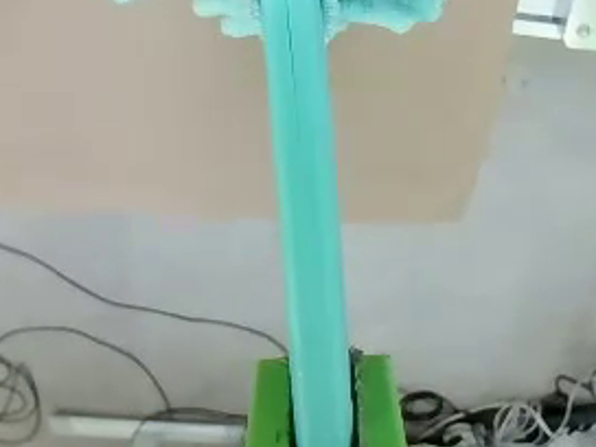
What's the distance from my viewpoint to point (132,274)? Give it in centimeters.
Depth: 164.1 centimeters.

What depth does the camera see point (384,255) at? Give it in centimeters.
Close to 163.2 centimeters.

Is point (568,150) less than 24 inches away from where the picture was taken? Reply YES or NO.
NO

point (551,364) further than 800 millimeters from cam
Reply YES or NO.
YES

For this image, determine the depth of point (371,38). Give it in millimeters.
Around 434 millimeters.

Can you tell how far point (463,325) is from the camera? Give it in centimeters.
It's 175.8 centimeters away.

